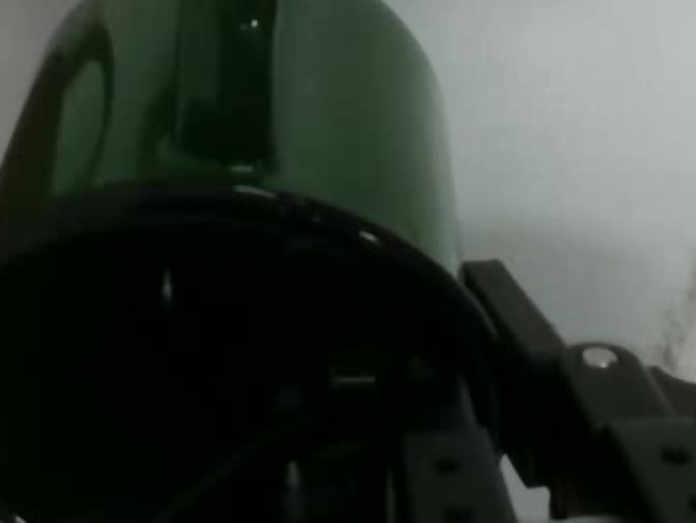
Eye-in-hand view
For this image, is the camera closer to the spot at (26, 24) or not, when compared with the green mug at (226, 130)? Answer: No.
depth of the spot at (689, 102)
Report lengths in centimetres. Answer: Roughly 24.4 centimetres.
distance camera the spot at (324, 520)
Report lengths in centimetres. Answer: Roughly 14.8 centimetres.
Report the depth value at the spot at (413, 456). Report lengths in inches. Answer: Roughly 4.9 inches.
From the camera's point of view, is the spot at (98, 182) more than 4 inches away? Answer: Yes.
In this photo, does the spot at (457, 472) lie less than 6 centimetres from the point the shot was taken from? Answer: No.
